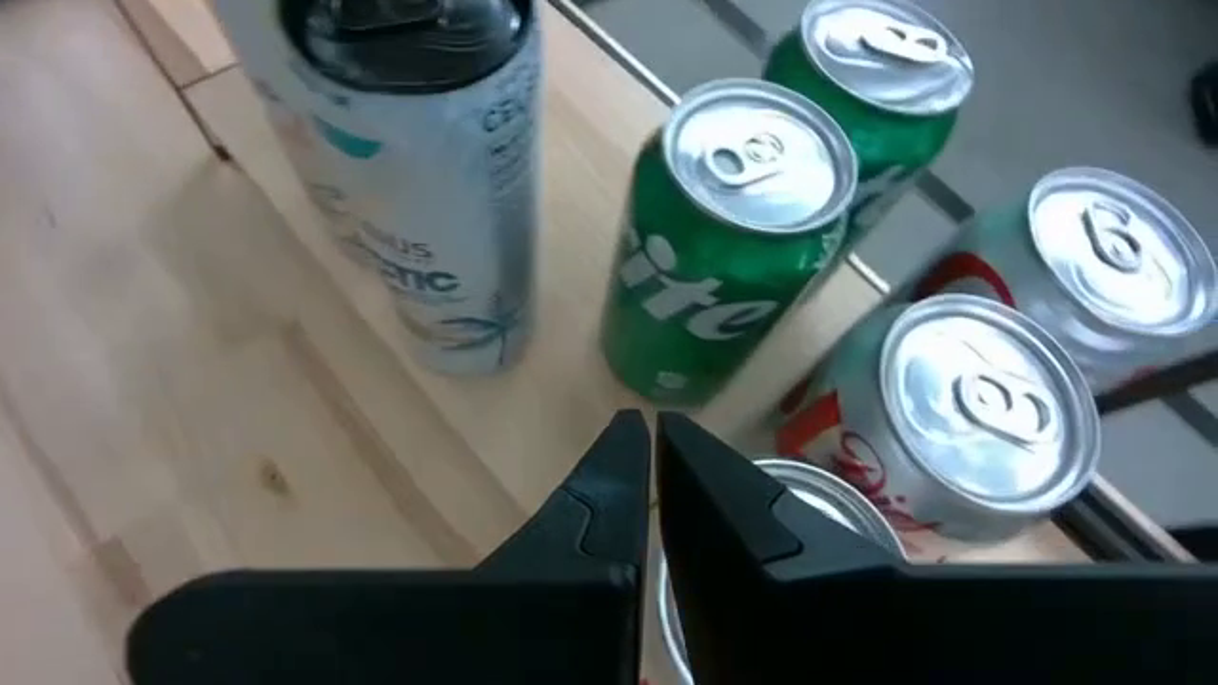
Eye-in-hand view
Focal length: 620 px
### the green can at column 746, row 168, width
I need it in cm. Digits only.
5.9

### Could you tell me how far apart the green can at column 746, row 168 and the silver-topped can at column 1089, row 255 really are (cm)? Digits only.
9.7

